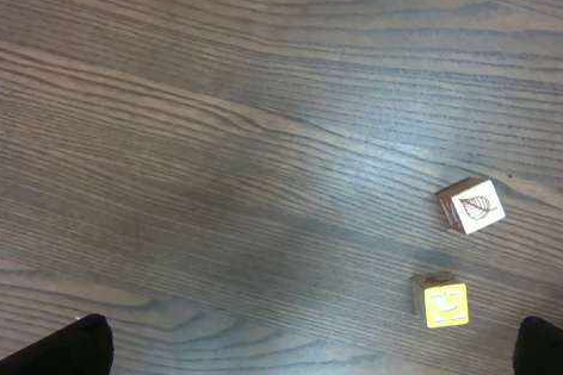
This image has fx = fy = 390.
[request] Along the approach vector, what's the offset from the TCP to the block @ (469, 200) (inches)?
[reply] ~6.7 in
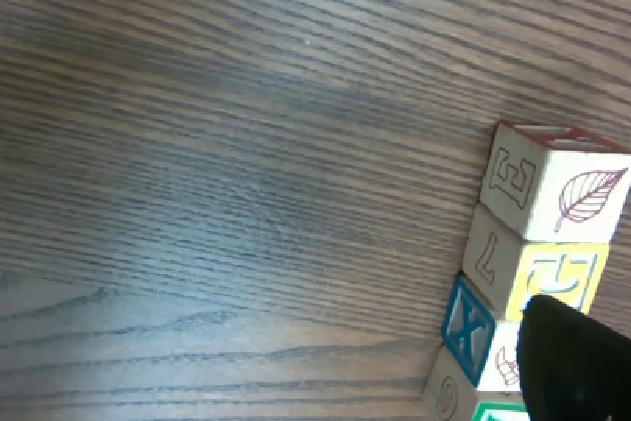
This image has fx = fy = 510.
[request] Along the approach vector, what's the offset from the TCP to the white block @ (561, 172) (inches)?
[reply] ~2.4 in
